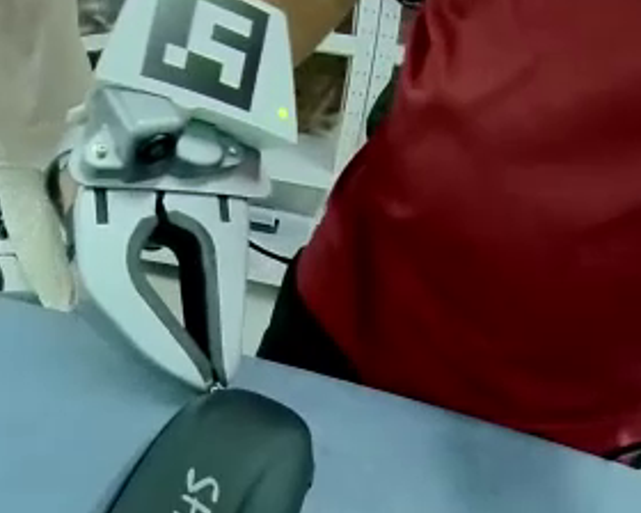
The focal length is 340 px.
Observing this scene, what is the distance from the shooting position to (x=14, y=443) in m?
0.11

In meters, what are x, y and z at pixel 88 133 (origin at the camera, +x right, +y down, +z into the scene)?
(-0.087, -0.057, 0.124)

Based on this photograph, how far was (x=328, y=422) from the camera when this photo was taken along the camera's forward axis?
0.19 m

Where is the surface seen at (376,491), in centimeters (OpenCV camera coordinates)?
(3.9, 12.1, 16.7)

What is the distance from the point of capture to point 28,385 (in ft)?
0.46

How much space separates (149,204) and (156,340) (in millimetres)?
61

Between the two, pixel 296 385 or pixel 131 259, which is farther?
pixel 296 385

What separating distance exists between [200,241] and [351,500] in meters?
0.15

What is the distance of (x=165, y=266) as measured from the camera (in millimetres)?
1473

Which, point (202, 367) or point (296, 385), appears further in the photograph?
point (296, 385)

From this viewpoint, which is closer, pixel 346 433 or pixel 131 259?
pixel 131 259

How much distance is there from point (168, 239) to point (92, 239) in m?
0.05

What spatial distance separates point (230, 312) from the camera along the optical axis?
16.5 centimetres

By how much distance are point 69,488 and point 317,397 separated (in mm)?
153

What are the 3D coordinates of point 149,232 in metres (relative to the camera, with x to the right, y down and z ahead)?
(-0.073, -0.014, 0.146)

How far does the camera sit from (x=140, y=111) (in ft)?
0.41

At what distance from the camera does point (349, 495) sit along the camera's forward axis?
0.16 meters

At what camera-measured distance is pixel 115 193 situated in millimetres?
137

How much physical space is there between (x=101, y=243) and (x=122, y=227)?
0.038 ft

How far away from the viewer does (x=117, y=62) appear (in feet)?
0.39

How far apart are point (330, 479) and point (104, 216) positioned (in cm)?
17.3
